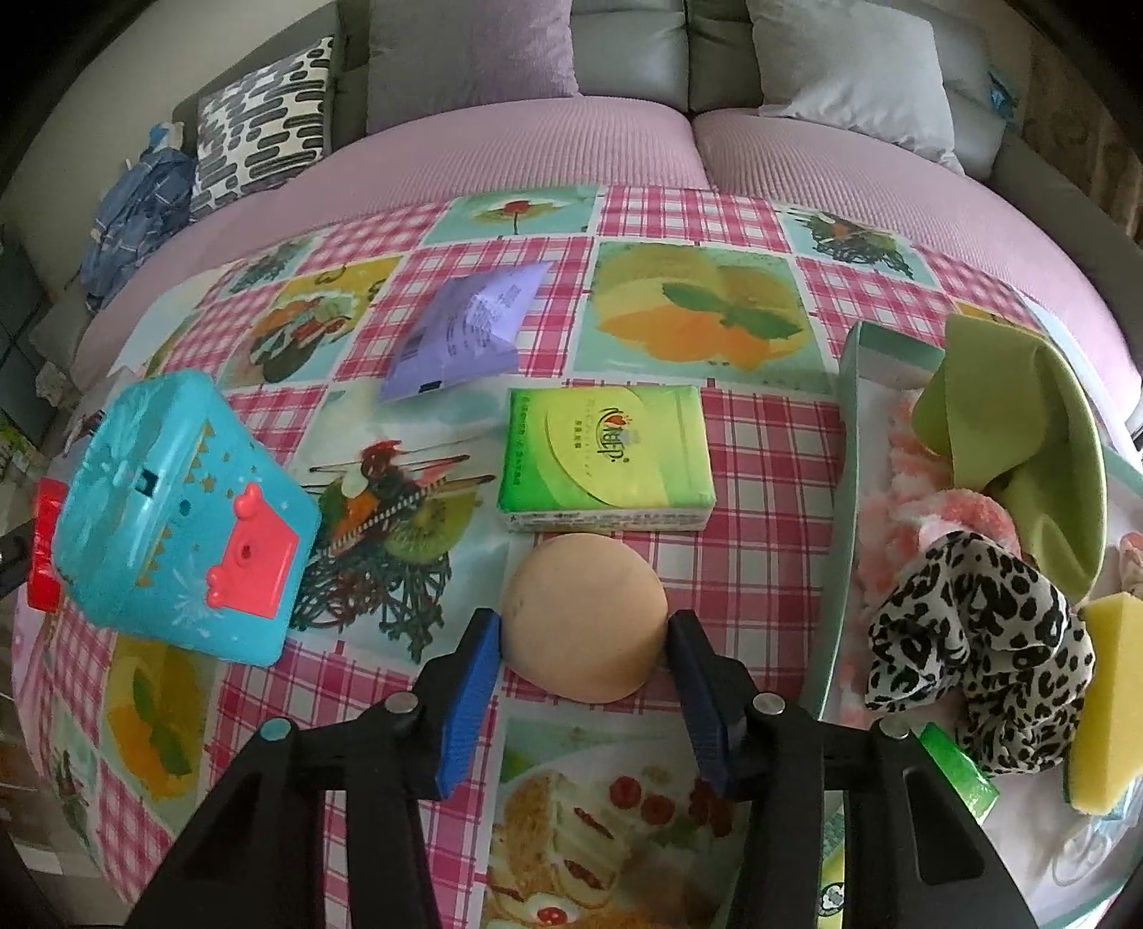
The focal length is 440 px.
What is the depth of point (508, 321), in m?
0.175
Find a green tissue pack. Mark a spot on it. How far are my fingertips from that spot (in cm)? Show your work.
Where the fingertips would meet: at (582, 625), depth ~ 12.9 cm
Green tissue pack: at (608, 467), depth ~ 12.8 cm
Ahead = object depth - fingertip depth = 12.8 - 12.9 = -0.1 cm
Right of the fingertips ~ 0.7 cm
Down from the fingertips ~ -4.7 cm
Distance = sqrt(ahead**2 + right**2 + down**2) = sqrt((-0.1)**2 + 0.7**2 + (-4.7)**2) = 4.8 cm
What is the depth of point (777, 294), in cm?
19.7
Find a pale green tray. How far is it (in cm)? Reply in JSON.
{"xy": [849, 442], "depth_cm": 12.5}
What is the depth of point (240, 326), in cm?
24.2
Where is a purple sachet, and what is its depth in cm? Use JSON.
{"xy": [471, 328], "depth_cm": 15.9}
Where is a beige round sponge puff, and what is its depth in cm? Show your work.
Pixel: (584, 619)
Edge pixels: (561, 697), (607, 537)
Size in the image = sqrt((607 - 561)**2 + (697 - 537)**2) = 166 px
Real size ~ 4.7 cm
Depth = focal length * real size / size in the image = 440 * 4.7 / 166 = 12.5 cm
